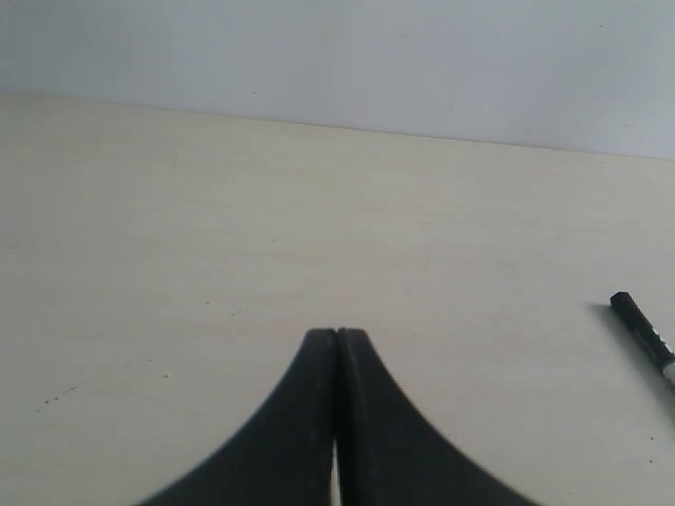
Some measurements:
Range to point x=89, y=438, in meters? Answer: Approximately 0.285 meters
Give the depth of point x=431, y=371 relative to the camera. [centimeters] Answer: Approximately 35.2 centimeters
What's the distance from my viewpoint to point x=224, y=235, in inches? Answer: Approximately 17.9 inches
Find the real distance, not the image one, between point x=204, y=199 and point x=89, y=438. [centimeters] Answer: Approximately 25.5 centimeters
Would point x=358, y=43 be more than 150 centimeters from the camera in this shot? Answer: No
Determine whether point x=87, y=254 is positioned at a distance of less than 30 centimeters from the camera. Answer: No
